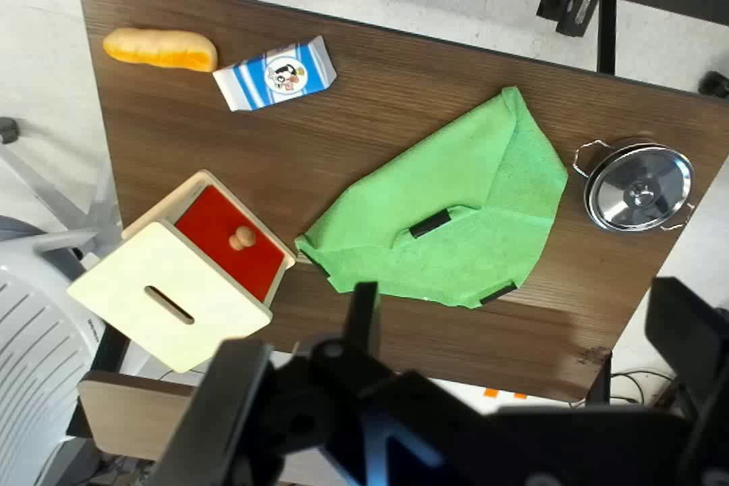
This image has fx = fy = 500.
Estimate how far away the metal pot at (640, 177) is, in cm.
52.2
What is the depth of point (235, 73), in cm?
43.8
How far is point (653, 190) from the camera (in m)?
0.490
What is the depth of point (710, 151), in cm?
49.4
